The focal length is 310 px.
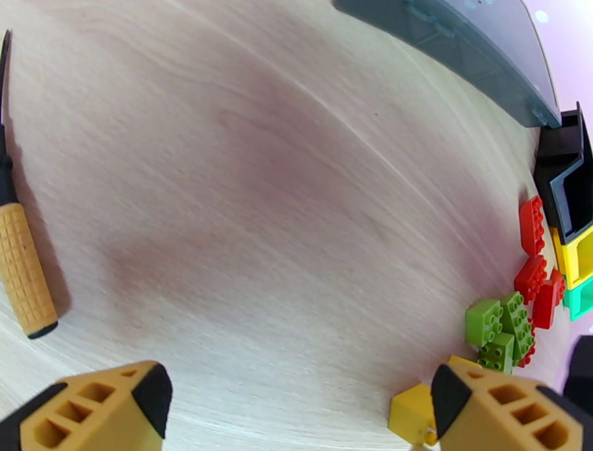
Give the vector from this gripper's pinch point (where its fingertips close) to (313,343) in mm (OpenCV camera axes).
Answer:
(6, 12, 71)

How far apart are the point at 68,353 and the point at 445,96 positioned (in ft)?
0.98

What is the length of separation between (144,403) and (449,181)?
22.7cm

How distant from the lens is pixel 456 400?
0.07 m

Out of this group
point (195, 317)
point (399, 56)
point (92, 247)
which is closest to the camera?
point (92, 247)

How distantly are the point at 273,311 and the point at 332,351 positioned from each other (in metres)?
0.04

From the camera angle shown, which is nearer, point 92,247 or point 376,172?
point 92,247

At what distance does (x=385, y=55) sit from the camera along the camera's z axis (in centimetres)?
18.2

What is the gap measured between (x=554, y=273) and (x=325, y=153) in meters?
0.44

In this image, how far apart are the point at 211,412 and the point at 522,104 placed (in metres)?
0.36

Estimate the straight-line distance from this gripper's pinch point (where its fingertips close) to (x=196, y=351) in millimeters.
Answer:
67

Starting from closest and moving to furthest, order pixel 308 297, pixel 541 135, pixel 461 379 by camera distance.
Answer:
pixel 461 379, pixel 308 297, pixel 541 135

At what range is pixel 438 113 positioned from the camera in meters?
0.21

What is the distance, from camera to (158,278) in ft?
0.41

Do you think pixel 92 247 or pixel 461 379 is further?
pixel 92 247

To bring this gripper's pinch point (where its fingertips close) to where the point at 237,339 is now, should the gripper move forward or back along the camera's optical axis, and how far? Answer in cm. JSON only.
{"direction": "forward", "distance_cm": 5.2}

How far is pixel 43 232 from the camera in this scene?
0.10 metres

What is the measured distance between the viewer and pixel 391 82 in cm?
18.4

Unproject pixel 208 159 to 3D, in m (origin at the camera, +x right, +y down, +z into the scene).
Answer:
(-0.041, -0.033, 0.135)

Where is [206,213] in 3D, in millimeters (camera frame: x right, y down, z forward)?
(-41, -8, 135)

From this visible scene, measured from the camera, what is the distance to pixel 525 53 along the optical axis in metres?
0.19

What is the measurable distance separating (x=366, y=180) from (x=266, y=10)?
0.385 ft

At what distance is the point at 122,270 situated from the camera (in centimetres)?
11.8

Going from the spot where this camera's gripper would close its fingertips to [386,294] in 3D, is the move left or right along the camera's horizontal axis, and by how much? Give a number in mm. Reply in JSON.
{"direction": "right", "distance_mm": 52}

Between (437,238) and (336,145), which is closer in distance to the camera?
(336,145)

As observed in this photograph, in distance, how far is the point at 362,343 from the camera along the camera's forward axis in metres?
0.18

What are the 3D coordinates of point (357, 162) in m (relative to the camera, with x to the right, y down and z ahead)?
(0.033, -0.039, 0.171)
